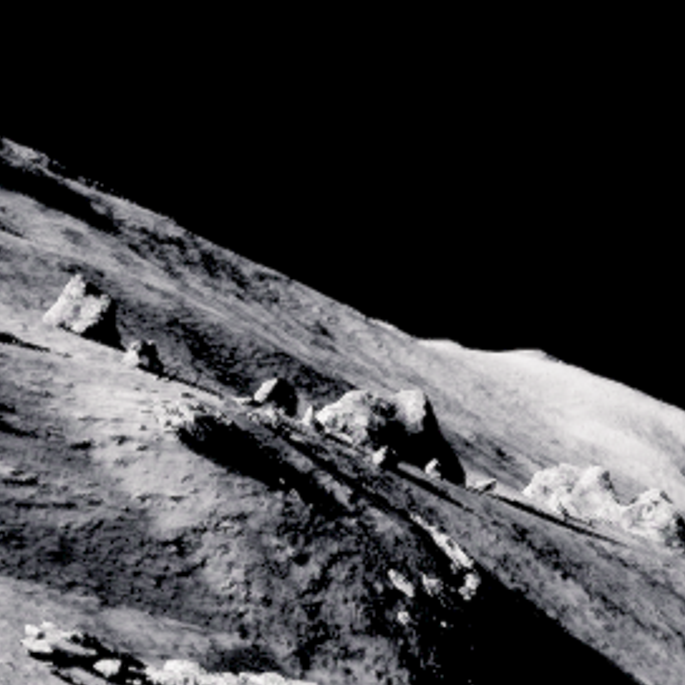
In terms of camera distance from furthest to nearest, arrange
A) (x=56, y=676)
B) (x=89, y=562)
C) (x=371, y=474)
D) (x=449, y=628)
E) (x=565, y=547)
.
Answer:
(x=565, y=547) > (x=371, y=474) > (x=449, y=628) > (x=89, y=562) > (x=56, y=676)

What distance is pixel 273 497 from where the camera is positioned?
1030 inches

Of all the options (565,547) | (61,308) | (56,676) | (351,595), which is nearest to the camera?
(56,676)

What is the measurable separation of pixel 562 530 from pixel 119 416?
52.2 m

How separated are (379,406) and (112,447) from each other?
161 ft

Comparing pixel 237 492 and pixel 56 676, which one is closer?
pixel 56 676

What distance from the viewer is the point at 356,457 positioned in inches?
1938

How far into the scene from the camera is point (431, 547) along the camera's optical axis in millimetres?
32289

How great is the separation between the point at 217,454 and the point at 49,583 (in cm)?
1485

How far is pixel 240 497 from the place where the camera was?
79.9ft

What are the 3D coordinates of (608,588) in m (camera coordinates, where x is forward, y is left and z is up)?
(51.53, -15.87, -15.31)

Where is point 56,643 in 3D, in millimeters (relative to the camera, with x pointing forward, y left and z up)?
(7110, 2680, -2829)

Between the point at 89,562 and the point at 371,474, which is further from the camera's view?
the point at 371,474

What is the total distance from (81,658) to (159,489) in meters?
14.8

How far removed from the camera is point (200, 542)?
19.7 m

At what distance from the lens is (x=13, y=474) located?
1681 centimetres

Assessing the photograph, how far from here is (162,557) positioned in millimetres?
17538

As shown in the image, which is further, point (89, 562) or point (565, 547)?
point (565, 547)

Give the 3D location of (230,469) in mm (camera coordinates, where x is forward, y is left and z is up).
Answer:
(26587, 3883, -4368)

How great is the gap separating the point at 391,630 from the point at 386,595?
2.07 meters

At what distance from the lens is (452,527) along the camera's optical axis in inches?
1731

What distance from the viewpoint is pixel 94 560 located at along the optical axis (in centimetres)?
1479

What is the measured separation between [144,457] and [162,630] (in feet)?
36.0
